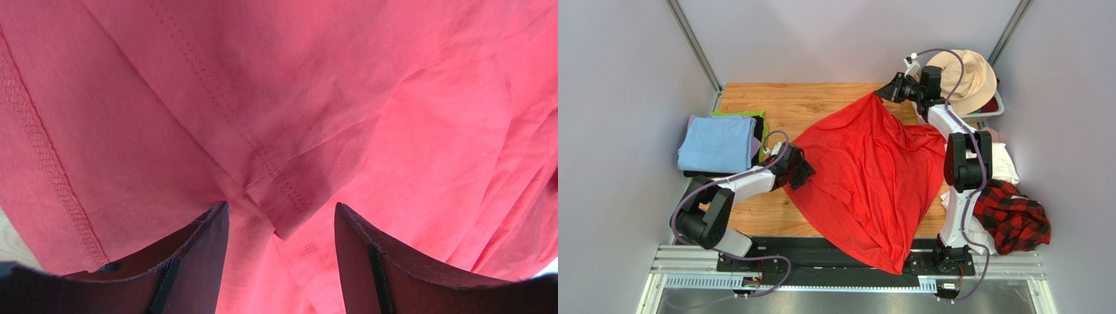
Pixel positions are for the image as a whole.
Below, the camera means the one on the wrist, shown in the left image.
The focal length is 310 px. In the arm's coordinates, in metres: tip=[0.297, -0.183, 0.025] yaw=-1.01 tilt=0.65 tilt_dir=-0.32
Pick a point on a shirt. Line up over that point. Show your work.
Shirt: at (366, 106)
Going straight down, the gripper lands at: (272, 203)
Error right in the image ≈ 0.050 m
Error up in the image ≈ 0.044 m
Image right, in the arm's axes = (cos(yaw), sin(yaw)) = (cos(-1.01), sin(-1.01)) = (0.532, -0.847)
Image up, in the arm's axes = (-sin(yaw), cos(yaw)) = (0.847, 0.532)
Move = error right × image right + error up × image up = 0.050 × (0.532, -0.847) + 0.044 × (0.847, 0.532) = (0.064, -0.019) m
Goal = tip + move = (0.297, -0.183) + (0.064, -0.019) = (0.361, -0.202) m
Distance to move = √(0.064² + (-0.019)²) = 0.067 m
Already lined up (within 0.02 m)? 0.067 ≥ 0.02, so no
